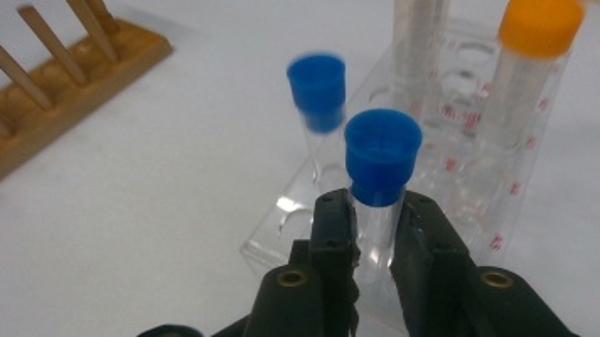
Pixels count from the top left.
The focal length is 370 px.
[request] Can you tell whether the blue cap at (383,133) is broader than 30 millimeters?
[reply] no
